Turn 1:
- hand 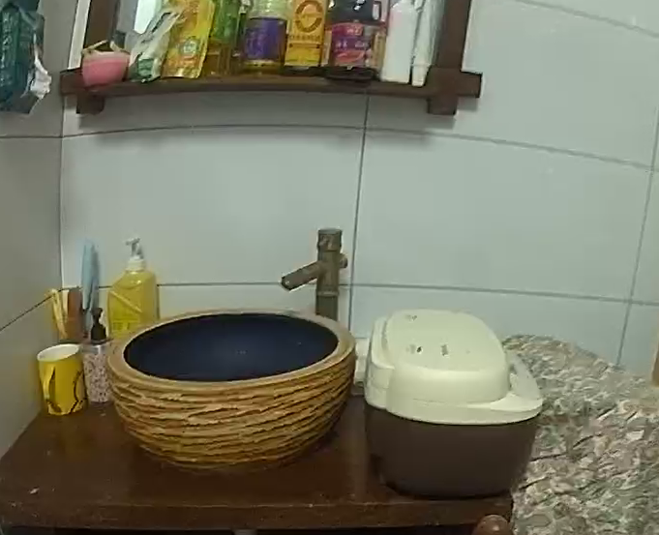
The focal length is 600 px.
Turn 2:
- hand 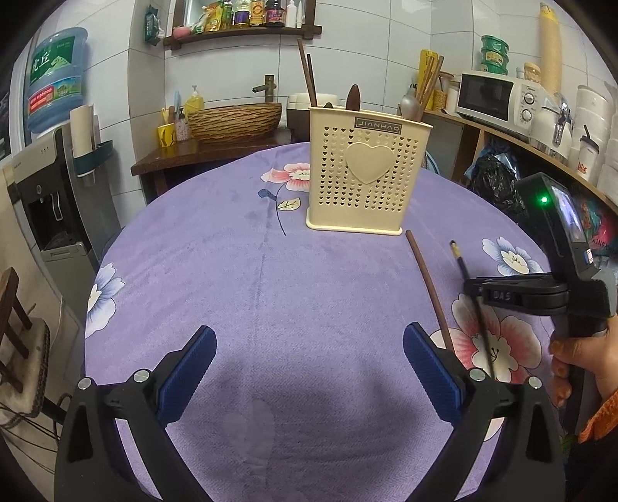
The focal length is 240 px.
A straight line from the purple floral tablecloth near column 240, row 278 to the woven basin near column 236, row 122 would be 26.9 inches long.
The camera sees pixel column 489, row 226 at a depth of 14.1 inches.
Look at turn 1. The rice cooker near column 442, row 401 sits 26.2 inches from the camera.
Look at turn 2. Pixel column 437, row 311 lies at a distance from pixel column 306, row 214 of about 8.5 inches.
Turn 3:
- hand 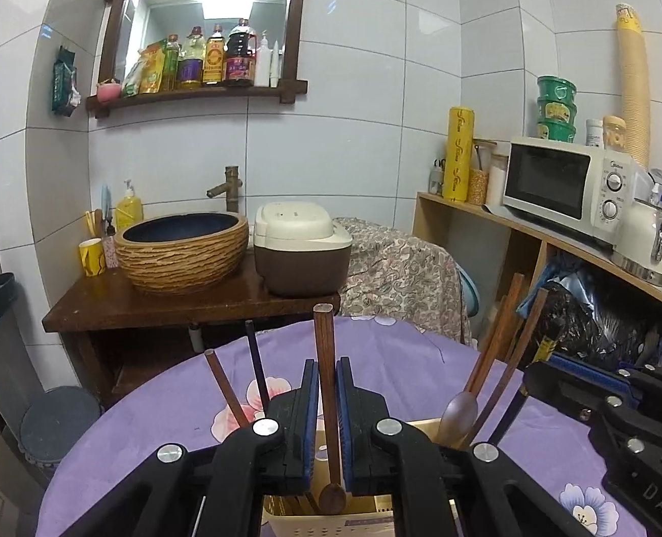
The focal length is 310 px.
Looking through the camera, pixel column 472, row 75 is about 41.2 inches away.
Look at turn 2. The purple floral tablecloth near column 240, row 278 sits 9.1 inches from the camera.
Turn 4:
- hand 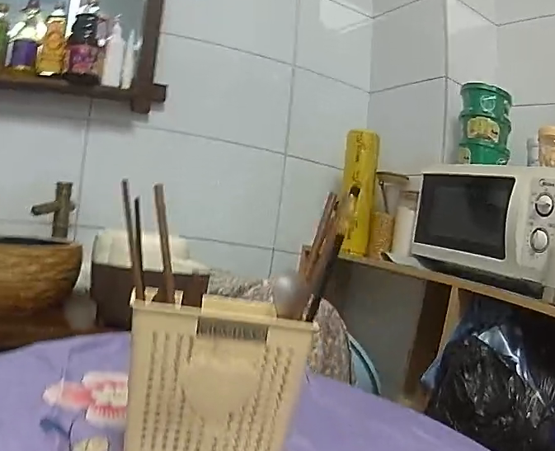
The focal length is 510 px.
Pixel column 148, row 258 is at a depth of 35.1 inches.
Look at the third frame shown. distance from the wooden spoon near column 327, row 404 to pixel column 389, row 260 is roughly 27.2 inches
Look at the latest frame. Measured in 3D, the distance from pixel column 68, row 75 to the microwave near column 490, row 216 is 41.2 inches.
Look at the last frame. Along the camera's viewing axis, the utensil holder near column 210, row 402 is 14.2 inches out.
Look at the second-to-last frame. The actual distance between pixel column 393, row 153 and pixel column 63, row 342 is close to 51.6 inches.
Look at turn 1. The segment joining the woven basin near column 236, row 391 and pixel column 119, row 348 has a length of 10.3 inches.
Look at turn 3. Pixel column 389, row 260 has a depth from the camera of 31.0 inches.
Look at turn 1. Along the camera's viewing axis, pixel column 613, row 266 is 45.2 inches out.
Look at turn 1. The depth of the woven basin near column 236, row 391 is 28.4 inches.
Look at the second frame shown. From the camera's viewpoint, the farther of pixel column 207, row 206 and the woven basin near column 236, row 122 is the woven basin near column 236, row 122.
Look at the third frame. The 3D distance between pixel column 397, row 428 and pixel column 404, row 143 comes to 49.2 inches.
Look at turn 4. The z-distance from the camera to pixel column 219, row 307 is 16.6 inches.
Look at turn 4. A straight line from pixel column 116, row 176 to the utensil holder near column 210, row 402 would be 42.6 inches long.
